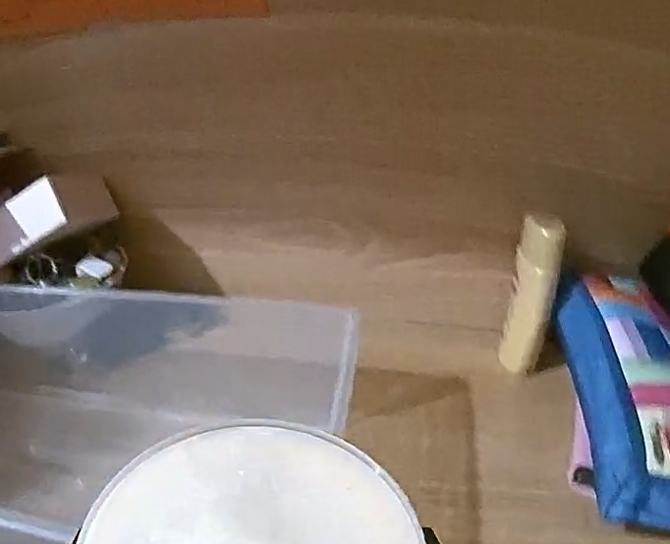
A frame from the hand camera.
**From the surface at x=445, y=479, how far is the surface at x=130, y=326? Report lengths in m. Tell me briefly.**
0.188m

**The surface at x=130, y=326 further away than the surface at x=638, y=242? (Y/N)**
N

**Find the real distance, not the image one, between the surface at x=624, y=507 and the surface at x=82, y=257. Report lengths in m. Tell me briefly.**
It's about 0.347m.

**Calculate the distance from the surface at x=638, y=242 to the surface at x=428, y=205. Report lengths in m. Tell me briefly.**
About 0.148m, straight-line.

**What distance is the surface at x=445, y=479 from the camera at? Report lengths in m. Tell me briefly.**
I'd estimate 0.299m.

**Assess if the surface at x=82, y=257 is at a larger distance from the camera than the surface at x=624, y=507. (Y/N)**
Y

